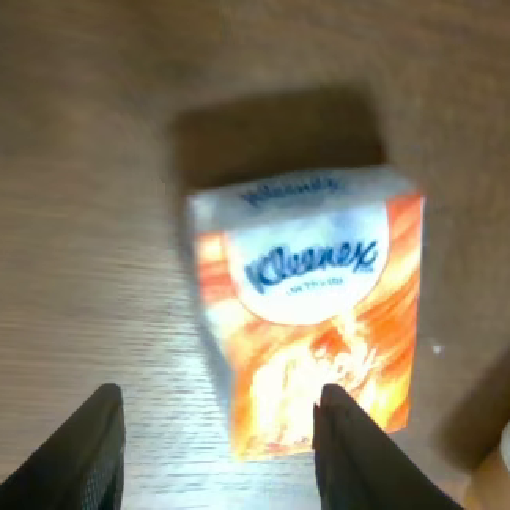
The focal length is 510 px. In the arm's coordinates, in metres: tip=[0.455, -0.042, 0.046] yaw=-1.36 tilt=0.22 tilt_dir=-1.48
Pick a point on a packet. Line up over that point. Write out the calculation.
Packet: pixel (307, 235)
Going straight down, the gripper lands at: (175, 272)
Offset right in the picture: about 0.025 m
Offset up in the picture: about 0.023 m
Picture right, in the arm's axes = (cos(yaw), sin(yaw)) = (cos(-1.36), sin(-1.36)) = (0.209, -0.978)
Picture up, in the arm's axes = (-sin(yaw), cos(yaw)) = (0.978, 0.209)
Move = offset right * picture right + offset up * picture up = 0.025 * (0.209, -0.978) + 0.023 * (0.978, 0.209) = (0.028, -0.020) m
New position = tip + move = (0.455, -0.042) + (0.028, -0.020) = (0.483, -0.062) m
Distance to move = sqrt(0.028^2 + (-0.020)^2) = 0.034 m
Lined up already (within 0.02 m)? 0.034 >= 0.02, so no
